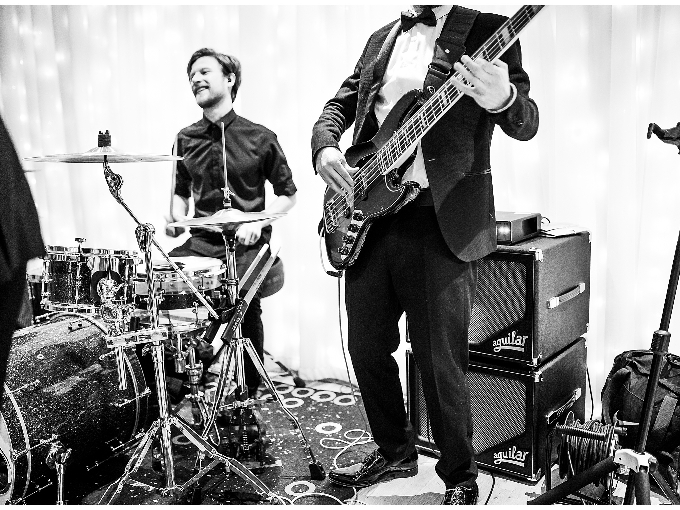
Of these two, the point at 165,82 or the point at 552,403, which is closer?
the point at 552,403

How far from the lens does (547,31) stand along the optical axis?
8.41 ft

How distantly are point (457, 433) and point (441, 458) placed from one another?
0.37 ft

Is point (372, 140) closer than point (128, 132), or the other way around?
point (372, 140)

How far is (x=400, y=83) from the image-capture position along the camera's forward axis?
5.92 ft

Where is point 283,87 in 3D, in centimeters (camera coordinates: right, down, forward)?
(-31, -90, 322)

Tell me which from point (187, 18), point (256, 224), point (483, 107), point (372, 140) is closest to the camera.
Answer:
point (483, 107)

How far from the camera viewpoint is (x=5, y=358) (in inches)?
36.7

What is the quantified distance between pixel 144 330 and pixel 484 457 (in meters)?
1.25

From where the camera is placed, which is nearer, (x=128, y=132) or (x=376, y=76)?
(x=376, y=76)

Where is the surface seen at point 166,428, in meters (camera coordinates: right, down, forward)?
(-0.56, 0.56, 1.94)

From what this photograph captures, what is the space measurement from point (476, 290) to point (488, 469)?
635mm

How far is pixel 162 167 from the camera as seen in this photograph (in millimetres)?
3643

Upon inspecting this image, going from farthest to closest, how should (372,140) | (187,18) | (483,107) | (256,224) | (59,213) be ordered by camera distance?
(59,213)
(187,18)
(256,224)
(372,140)
(483,107)

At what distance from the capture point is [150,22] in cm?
353

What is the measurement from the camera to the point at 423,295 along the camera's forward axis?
5.89 feet

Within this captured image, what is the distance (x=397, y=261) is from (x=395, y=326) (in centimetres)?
26

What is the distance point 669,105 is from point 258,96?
2011 mm

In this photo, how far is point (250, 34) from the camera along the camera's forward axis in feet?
10.8

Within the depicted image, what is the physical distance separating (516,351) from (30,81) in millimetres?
3595

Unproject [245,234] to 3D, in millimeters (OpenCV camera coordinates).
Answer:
(-422, -89, 2674)

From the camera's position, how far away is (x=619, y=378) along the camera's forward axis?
2.10m

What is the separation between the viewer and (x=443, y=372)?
1.78 m
